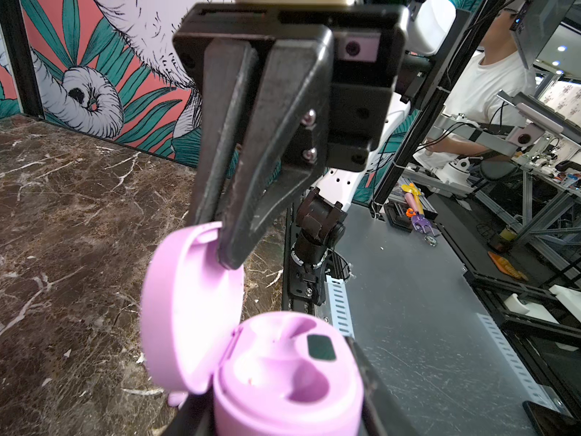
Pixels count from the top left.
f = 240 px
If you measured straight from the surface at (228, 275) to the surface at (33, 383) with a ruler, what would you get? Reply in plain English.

Best guess: 333 millimetres.

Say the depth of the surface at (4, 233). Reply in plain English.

364 millimetres, roughly.

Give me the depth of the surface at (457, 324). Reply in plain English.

Roughly 529 millimetres from the viewpoint.

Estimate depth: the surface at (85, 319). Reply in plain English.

Close to 316 millimetres.

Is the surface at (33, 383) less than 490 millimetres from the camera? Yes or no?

Yes.

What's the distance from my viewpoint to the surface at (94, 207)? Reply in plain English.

The surface at (94, 207) sits about 454 millimetres away.

